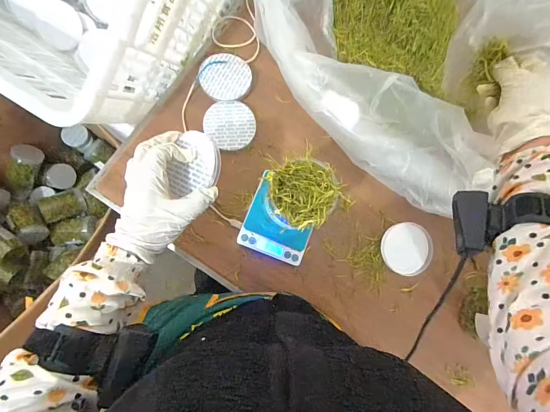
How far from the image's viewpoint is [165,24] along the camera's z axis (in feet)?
1.45

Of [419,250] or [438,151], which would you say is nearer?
[438,151]

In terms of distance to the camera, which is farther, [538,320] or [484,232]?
[484,232]

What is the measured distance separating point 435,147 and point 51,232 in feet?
3.73

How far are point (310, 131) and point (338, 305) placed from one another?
0.951ft

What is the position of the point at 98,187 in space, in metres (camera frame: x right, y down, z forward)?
(-0.272, -0.028, 0.494)

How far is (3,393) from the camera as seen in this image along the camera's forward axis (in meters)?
0.25

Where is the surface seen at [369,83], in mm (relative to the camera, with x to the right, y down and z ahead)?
(128, -167, 435)

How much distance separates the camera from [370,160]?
19.60 inches

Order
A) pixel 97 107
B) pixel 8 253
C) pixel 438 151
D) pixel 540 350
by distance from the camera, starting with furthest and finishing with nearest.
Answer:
pixel 8 253 → pixel 438 151 → pixel 97 107 → pixel 540 350

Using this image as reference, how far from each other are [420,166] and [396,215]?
0.10 metres

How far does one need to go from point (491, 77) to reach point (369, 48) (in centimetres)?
21.1

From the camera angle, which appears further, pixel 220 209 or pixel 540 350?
pixel 220 209

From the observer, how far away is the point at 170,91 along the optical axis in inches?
20.76

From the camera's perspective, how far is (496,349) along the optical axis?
27.6cm

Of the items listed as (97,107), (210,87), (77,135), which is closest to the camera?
(97,107)

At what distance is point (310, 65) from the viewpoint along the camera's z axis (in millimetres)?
448

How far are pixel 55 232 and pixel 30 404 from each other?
95.9 centimetres

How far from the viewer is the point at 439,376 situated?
20.54 inches

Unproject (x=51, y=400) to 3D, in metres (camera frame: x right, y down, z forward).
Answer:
(-0.177, 0.155, 0.254)

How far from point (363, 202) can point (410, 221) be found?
86 millimetres

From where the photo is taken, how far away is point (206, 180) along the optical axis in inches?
14.32

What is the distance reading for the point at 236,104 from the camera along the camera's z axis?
522 millimetres
